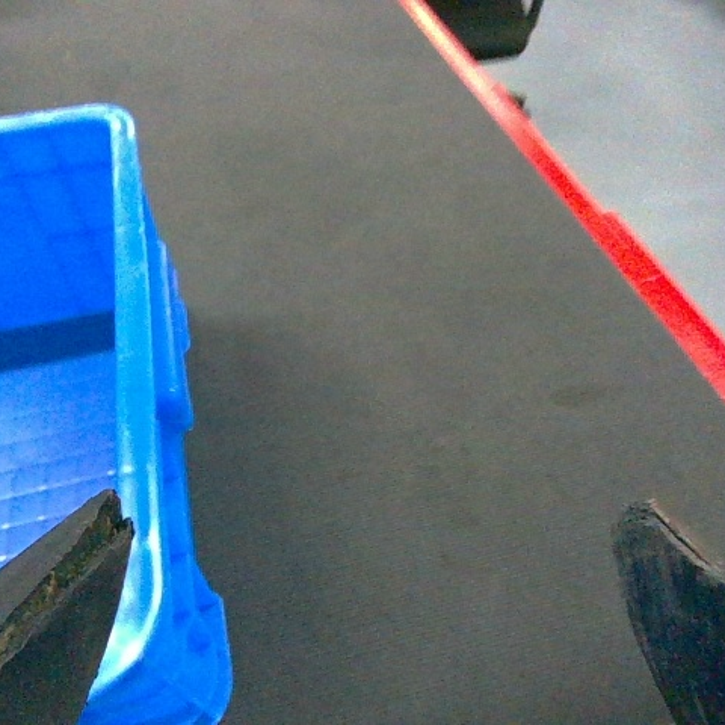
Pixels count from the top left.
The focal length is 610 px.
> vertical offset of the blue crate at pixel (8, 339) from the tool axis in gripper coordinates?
141 mm down
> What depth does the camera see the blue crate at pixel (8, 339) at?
around 468 mm
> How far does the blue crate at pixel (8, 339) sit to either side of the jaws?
256 mm left
